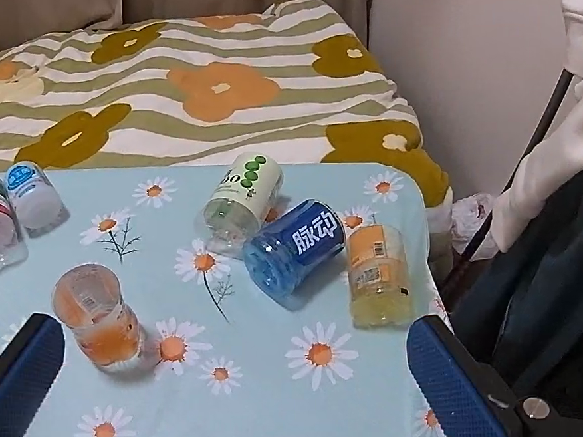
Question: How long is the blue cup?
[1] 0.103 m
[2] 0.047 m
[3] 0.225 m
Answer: 1

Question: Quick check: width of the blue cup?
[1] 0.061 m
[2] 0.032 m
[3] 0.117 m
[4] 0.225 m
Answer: 1

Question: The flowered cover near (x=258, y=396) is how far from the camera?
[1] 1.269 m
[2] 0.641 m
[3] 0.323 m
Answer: 3

